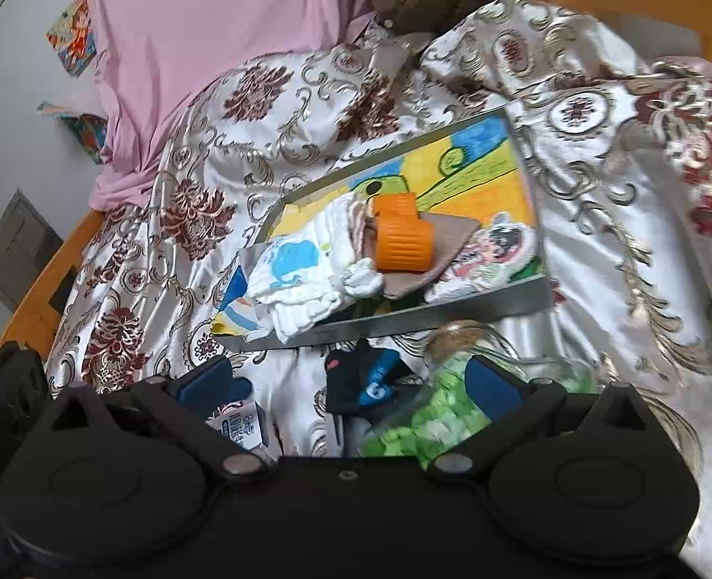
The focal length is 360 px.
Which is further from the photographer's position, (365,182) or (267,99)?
(267,99)

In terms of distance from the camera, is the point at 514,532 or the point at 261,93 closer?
the point at 514,532

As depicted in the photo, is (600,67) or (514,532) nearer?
(514,532)

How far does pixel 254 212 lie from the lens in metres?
0.508

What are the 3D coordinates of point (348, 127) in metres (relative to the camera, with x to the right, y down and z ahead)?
(-0.011, -0.236, 0.485)

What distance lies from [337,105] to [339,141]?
57mm

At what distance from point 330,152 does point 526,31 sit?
33.2cm

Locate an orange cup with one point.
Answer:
[403,234]

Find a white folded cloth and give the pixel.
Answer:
(300, 277)

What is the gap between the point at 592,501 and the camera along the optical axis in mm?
41

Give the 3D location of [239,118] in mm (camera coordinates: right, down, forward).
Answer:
(-192, -282, 520)

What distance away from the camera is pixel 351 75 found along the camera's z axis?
1.612ft

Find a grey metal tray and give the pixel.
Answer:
(449, 315)

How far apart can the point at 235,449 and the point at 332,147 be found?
493 millimetres

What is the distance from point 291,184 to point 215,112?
0.749 feet

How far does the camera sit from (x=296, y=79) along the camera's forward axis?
0.511 m

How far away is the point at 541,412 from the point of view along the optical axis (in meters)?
0.073

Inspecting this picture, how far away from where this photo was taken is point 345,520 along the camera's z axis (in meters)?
0.046

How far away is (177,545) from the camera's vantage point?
0.121 ft

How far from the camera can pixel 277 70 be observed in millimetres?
536

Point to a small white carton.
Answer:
(244, 424)
